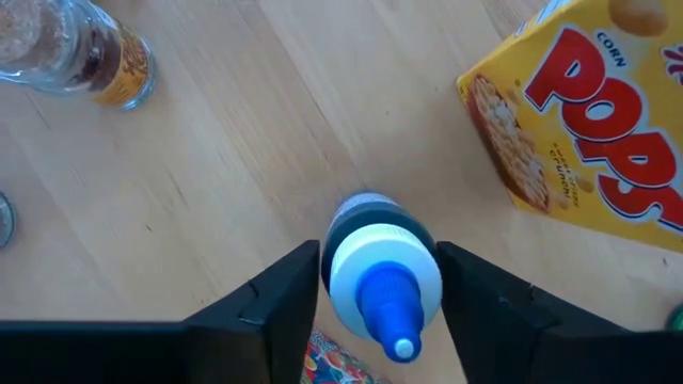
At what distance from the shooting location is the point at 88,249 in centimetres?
17.7

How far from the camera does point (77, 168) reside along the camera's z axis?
0.570 ft

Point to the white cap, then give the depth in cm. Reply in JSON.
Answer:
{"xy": [342, 283], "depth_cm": 8.1}

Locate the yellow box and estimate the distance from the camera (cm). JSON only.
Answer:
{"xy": [582, 134], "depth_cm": 10.4}

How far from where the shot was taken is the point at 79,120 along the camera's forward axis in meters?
0.172

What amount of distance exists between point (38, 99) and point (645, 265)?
1.050 feet

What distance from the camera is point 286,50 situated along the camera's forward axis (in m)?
0.169

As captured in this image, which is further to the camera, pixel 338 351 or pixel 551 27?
pixel 338 351

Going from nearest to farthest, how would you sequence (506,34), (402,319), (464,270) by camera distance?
(402,319)
(464,270)
(506,34)

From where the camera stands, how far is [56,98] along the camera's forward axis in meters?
0.171

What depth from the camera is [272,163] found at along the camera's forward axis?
6.83 inches

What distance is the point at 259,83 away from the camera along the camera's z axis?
171mm

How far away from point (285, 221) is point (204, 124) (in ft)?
0.207

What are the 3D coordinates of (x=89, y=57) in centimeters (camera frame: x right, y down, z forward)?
(-9.7, -5.3, 13.0)

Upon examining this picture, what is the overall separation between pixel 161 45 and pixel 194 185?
0.232 ft

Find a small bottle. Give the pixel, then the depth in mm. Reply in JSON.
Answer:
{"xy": [381, 280], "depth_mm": 74}

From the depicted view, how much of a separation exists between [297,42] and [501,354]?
157mm

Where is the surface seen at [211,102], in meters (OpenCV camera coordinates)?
(-0.066, -0.046, 0.171)

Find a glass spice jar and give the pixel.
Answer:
(92, 53)

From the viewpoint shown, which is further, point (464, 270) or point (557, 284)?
point (557, 284)

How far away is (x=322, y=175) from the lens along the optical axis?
0.174 m
